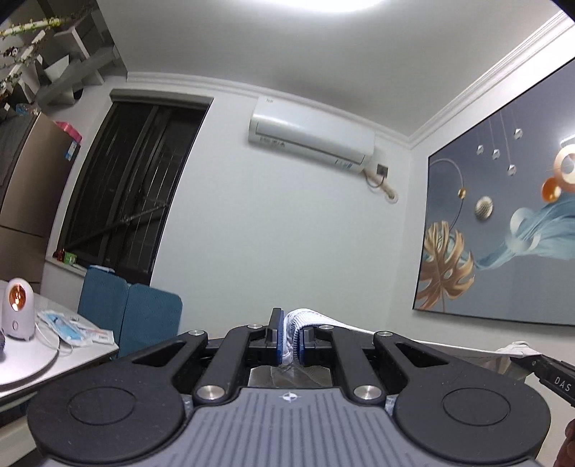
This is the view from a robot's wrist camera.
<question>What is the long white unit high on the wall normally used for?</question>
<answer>It is an air conditioner, normally used to cool a room.</answer>
<question>Camera-to-spot at pixel (466,251) range (metres)? Number only.</question>
<answer>1.07</answer>
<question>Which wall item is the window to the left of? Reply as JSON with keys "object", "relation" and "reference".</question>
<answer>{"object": "window", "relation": "left of", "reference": "air conditioner"}</answer>
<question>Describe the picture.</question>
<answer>A black two-fingered gripper holds a piece of white cloth in a bright room with a dark window, a wall-mounted air conditioner and a large sea-themed picture.</answer>
<question>Depth estimate for the desk at pixel (78,357), please. [metres] Number only.</question>
<answer>0.56</answer>
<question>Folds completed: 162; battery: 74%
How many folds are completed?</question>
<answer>162 folds are completed.</answer>
<question>Next: the spot at pixel (362,174) or the spot at pixel (318,42), which is closer to the camera?</question>
<answer>spot at pixel (318,42)</answer>
